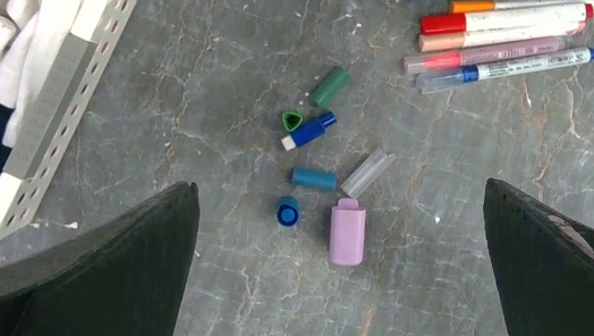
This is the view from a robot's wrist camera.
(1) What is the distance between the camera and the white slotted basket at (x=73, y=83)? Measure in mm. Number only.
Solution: 267
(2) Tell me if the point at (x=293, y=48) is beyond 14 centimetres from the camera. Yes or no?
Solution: yes
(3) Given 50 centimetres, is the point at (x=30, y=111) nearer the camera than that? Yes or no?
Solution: yes
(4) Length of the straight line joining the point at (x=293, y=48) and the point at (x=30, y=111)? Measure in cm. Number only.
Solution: 16.3
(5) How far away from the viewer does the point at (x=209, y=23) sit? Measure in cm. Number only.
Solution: 33.7
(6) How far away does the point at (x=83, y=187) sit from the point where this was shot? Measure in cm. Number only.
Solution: 35.2
